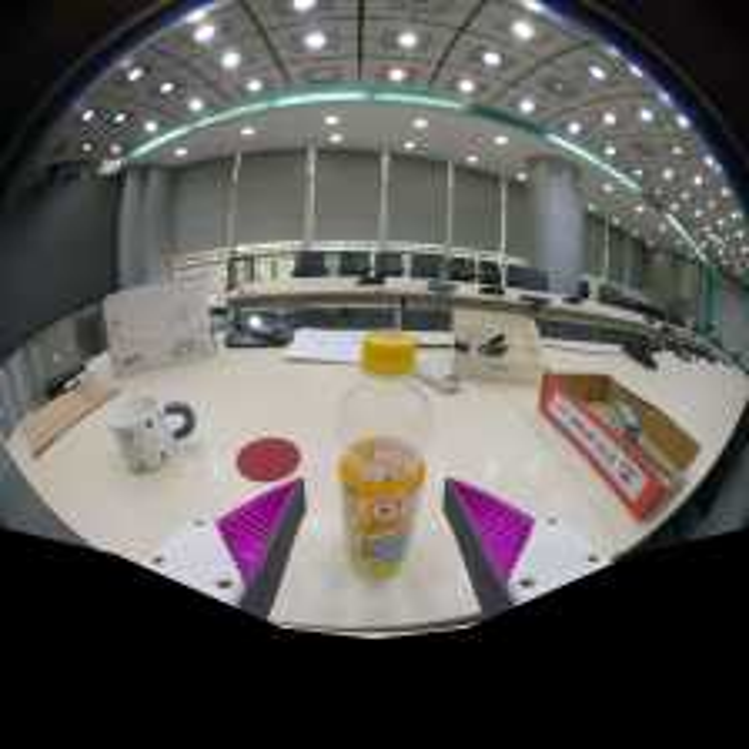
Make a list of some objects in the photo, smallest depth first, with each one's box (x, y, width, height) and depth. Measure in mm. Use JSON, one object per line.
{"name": "plastic bottle", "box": [338, 331, 93, 244], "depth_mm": 161}
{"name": "white mug", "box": [110, 395, 87, 76], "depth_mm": 277}
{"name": "red round coaster", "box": [237, 438, 64, 44], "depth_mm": 364}
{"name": "beige box", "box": [451, 311, 94, 77], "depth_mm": 580}
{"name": "white box", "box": [104, 278, 113, 100], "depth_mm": 597}
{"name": "white paper sheet", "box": [284, 328, 80, 36], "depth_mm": 781}
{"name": "black chair", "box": [595, 284, 27, 24], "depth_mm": 2946}
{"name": "black chair", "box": [508, 264, 40, 27], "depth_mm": 3099}
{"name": "black chair", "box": [291, 251, 37, 27], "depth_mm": 4398}
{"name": "black chair", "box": [341, 251, 30, 27], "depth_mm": 4615}
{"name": "black chair", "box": [408, 254, 37, 24], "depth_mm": 4782}
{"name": "black chair", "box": [374, 251, 31, 27], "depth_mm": 4905}
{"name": "black chair", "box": [448, 257, 27, 24], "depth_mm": 5014}
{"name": "black chair", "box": [478, 261, 24, 23], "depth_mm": 5394}

